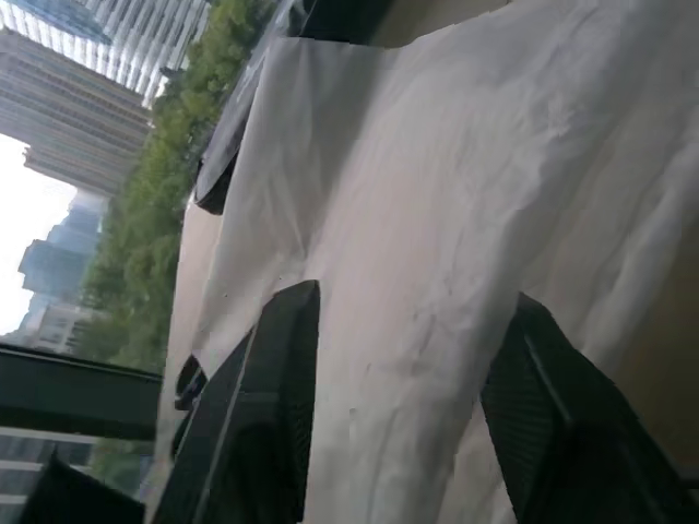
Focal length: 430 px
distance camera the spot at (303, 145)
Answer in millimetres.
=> ~234 millimetres
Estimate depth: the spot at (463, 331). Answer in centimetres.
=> ~7.3 centimetres
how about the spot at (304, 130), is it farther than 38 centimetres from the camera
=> No
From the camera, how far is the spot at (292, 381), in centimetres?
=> ~6.8 centimetres
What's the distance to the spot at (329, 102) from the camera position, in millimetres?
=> ~230 millimetres
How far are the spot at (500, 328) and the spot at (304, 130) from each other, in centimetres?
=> ~18.9 centimetres
